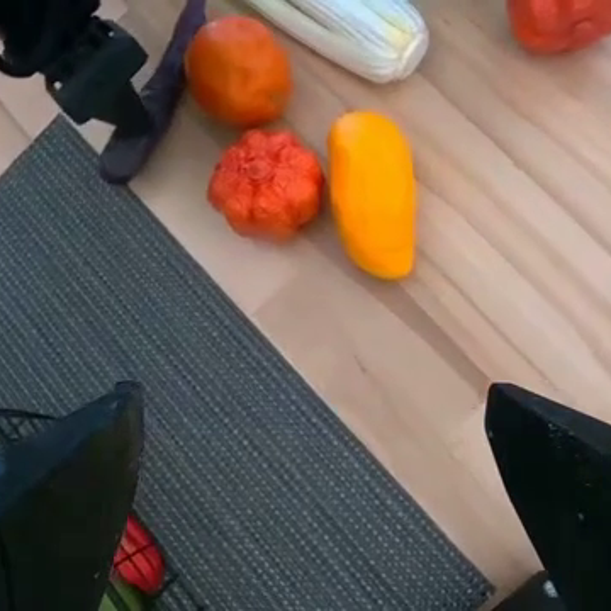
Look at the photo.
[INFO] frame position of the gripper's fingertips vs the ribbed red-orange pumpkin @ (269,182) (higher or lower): lower
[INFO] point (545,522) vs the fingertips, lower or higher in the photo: lower
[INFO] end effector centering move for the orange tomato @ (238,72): 1.3 inches left; 3.0 inches up
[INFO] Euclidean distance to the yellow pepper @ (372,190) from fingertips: 10.5 inches
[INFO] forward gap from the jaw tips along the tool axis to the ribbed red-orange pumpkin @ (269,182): 10.7 inches
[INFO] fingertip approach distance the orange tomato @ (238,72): 11.9 inches
